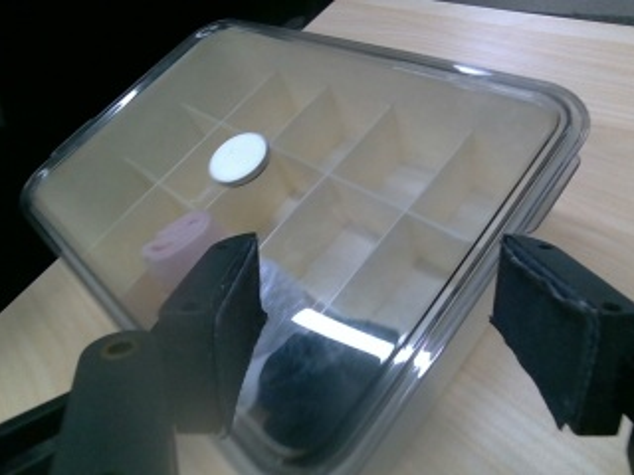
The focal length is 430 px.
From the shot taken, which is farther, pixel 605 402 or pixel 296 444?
pixel 296 444

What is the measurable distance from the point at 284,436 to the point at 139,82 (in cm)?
29.3

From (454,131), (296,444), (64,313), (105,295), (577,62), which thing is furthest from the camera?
(64,313)

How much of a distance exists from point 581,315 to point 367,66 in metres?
0.226

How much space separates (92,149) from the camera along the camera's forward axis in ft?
1.065

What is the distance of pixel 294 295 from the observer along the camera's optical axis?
201 millimetres

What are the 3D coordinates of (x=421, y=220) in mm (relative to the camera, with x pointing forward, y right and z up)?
(213, 52, 8)

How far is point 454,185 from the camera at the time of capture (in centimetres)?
24.5

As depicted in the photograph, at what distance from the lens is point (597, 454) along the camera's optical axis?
0.577ft

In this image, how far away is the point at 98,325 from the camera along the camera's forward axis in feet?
1.061

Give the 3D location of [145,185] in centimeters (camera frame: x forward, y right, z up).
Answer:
(35.0, -13.6, 4.2)

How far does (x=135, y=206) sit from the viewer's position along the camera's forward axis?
30.7 centimetres

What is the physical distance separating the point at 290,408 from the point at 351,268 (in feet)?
0.391

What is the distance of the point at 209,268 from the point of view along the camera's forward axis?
8.5 cm

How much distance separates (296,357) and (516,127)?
6.02 inches

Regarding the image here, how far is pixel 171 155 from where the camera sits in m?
0.358

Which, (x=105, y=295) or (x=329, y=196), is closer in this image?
(x=105, y=295)
